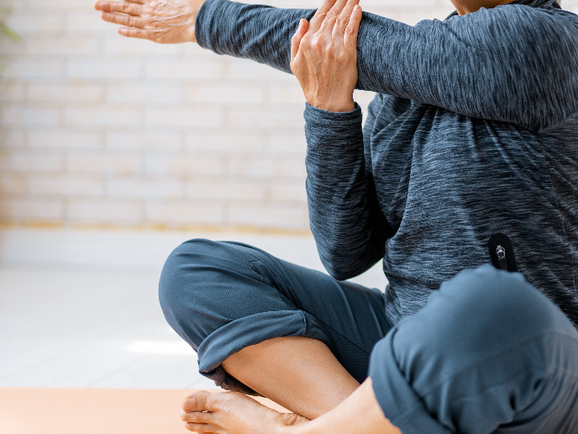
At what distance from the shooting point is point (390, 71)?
1.38 meters

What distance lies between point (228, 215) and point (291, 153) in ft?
1.09

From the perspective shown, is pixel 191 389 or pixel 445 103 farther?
pixel 191 389

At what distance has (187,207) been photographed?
3.99 m

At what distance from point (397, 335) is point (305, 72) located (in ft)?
1.30

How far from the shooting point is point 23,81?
409 centimetres

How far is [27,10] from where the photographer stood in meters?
4.06

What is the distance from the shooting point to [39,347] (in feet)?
8.50

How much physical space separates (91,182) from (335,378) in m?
2.69

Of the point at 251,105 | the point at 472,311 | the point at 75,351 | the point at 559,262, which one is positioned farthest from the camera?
the point at 251,105

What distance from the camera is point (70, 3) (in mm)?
4018

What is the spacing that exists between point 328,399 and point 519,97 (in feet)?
1.67

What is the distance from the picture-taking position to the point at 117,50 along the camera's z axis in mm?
4003

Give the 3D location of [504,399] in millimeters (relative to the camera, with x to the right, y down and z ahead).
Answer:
(245, 207, 1198)

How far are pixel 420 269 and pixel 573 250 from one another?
210 mm

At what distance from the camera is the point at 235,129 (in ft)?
12.8

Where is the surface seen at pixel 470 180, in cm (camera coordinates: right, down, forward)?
(24, -5, 139)

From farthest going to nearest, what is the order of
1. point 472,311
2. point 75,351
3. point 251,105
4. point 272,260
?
point 251,105
point 75,351
point 272,260
point 472,311

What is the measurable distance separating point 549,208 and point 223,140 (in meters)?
2.63

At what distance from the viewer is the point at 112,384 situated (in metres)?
2.20

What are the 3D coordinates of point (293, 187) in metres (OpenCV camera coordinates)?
(0.02, -0.11, 3.87)

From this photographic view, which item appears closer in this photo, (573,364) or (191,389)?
(573,364)
